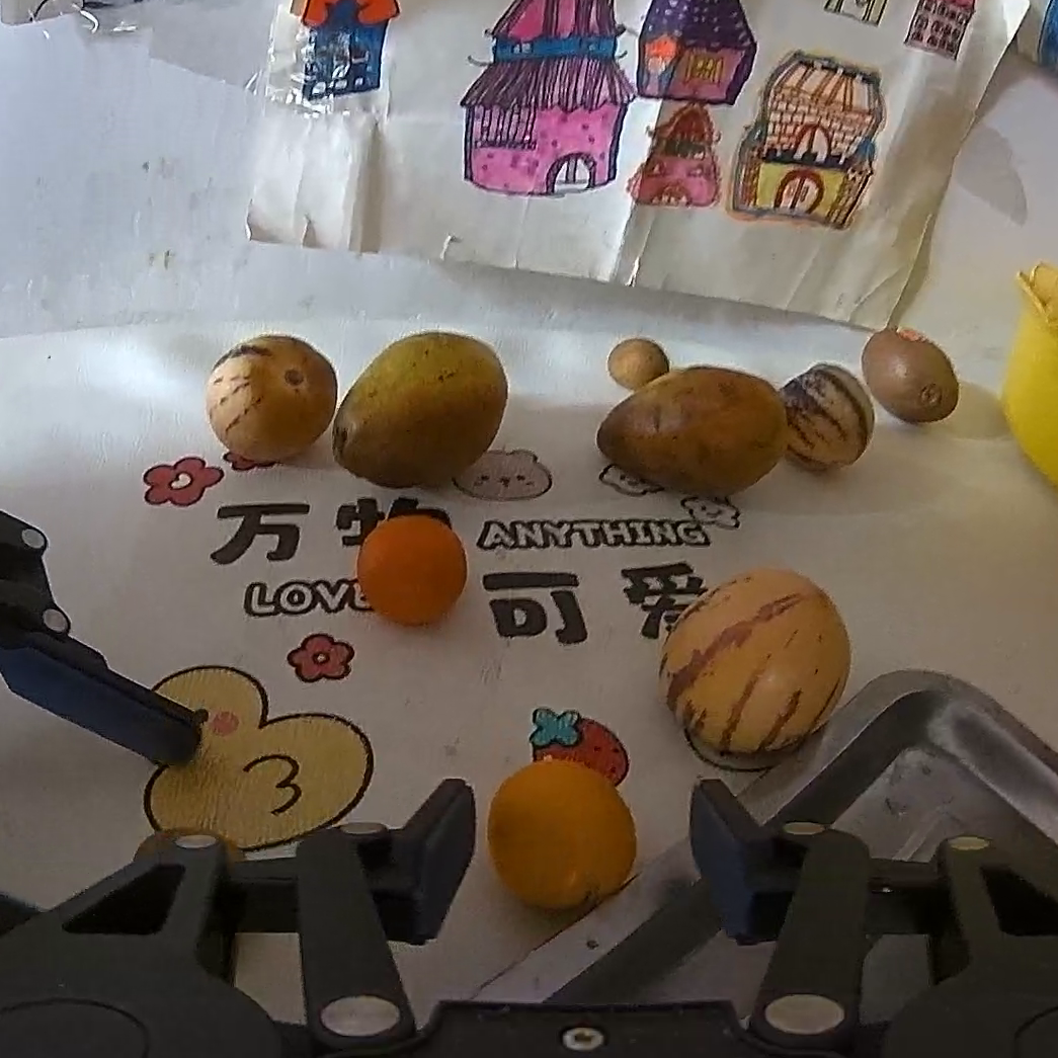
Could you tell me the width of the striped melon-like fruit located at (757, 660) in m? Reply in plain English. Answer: It measures about 0.052 m.
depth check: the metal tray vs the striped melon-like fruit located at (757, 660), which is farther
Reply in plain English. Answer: The metal tray is the more distant one.
